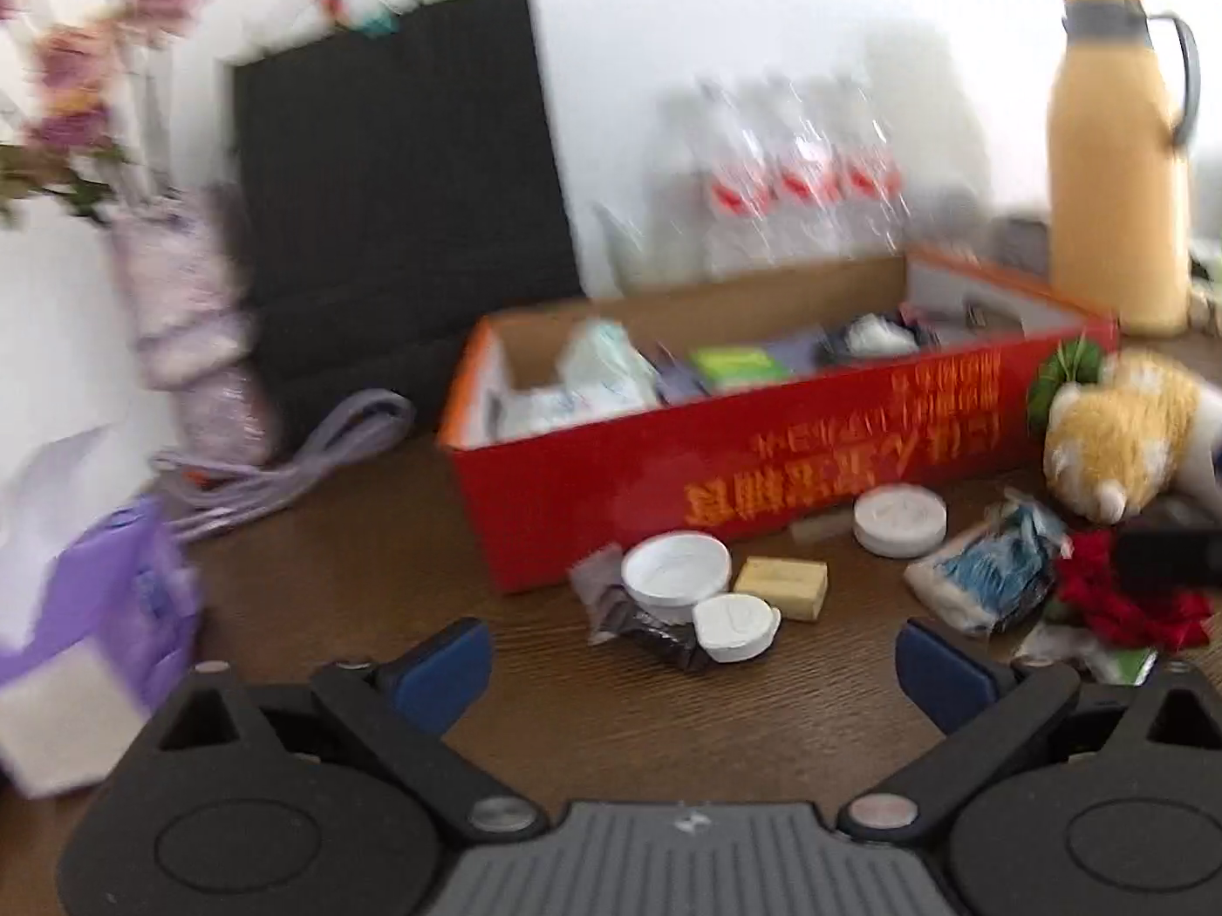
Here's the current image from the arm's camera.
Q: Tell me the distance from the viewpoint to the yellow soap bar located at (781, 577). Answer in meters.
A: approximately 0.241 m
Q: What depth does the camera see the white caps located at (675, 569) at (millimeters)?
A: approximately 250 mm
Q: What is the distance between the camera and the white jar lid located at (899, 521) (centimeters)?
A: approximately 26.6 cm
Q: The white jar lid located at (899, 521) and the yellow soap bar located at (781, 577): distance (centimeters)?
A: approximately 6.2 cm
